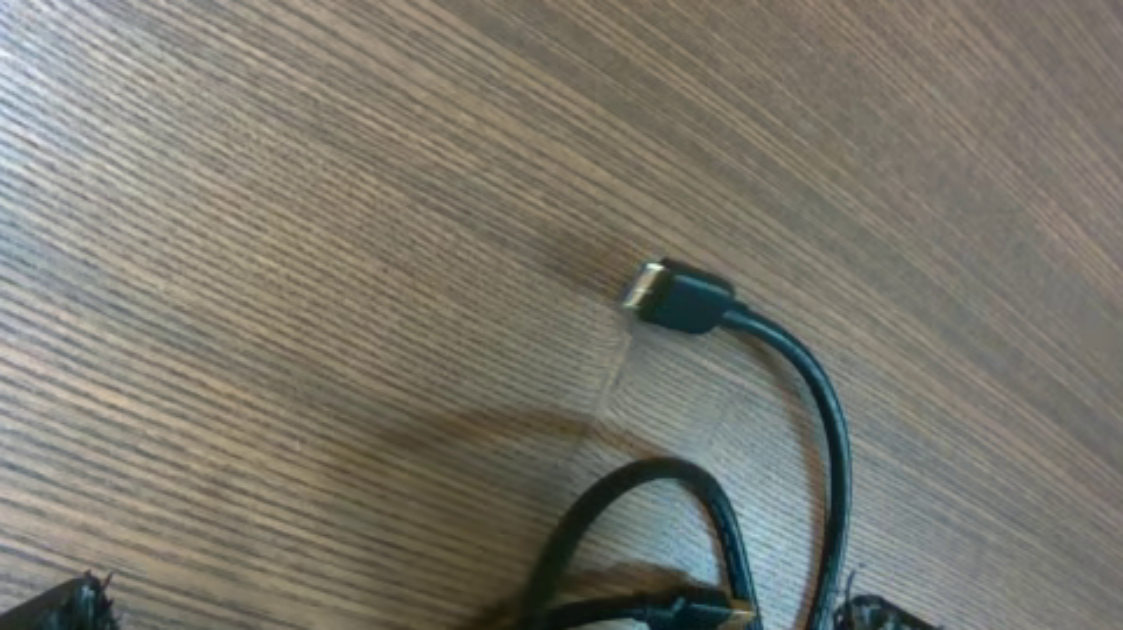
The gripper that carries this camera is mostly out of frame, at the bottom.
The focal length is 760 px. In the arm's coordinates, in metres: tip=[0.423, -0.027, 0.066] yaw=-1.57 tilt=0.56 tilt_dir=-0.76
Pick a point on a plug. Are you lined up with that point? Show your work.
Plug: at (678, 297)
Going straight down, the gripper lands at: (339, 490)
Gap right in the picture ≈ 0.085 m
Gap up in the picture ≈ 0.044 m
Picture right, in the arm's axes = (cos(yaw), sin(yaw)) = (cos(-1.57), sin(-1.57)) = (0.001, -1.000)
Picture up, in the arm's axes = (-sin(yaw), cos(yaw)) = (1.000, 0.001)
Move = gap right × picture right + gap up × picture up = 0.085 × (0.001, -1.000) + 0.044 × (1.000, 0.001) = (0.044, -0.085) m
Goal = tip + move = (0.423, -0.027) + (0.044, -0.085) = (0.467, -0.112) m
Length of the move = √(0.044² + (-0.085)²) = 0.096 m
Lined up (within 0.02 m)? 0.096 ≥ 0.02, so no
